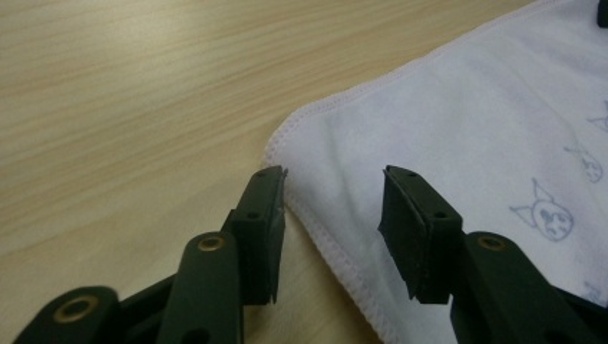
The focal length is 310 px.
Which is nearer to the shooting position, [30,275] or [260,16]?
[30,275]

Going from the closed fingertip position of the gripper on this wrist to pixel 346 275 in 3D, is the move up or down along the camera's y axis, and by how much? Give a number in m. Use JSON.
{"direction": "down", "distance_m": 0.024}

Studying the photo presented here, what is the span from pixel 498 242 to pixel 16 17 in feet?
0.644

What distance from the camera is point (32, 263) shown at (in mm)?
90

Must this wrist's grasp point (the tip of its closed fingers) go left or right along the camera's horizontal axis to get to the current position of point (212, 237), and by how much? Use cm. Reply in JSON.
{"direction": "left", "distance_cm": 3.0}

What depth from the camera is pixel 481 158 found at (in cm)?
15.6

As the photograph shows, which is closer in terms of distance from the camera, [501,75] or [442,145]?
[442,145]

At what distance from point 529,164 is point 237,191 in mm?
151

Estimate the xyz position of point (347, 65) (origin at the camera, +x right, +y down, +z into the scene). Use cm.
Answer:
(2.3, -5.7, 16.4)

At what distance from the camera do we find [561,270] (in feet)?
0.402

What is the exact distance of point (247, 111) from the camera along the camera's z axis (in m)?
0.134

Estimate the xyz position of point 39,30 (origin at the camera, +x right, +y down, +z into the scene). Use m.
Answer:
(-0.113, -0.060, 0.132)

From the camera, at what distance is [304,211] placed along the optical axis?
10.1 cm

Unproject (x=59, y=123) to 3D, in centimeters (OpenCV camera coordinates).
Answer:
(-8.9, -1.8, 11.3)

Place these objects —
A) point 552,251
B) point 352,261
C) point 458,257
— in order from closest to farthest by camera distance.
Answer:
point 458,257 < point 352,261 < point 552,251

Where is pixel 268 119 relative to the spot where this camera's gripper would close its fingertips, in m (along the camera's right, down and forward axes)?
(-0.025, -0.030, 0.021)

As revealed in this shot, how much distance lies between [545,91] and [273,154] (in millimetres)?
191

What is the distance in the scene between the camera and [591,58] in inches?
8.82

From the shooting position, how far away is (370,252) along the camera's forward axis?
0.099 meters

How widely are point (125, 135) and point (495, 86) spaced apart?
0.198 meters

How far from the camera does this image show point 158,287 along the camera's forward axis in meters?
0.065

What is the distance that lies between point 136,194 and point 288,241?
55 millimetres

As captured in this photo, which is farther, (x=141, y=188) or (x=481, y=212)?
(x=481, y=212)

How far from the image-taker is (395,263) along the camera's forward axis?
0.297 feet

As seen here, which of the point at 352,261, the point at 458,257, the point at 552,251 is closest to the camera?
the point at 458,257

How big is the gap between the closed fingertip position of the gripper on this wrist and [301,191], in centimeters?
1.4

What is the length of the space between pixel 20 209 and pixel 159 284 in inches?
2.61
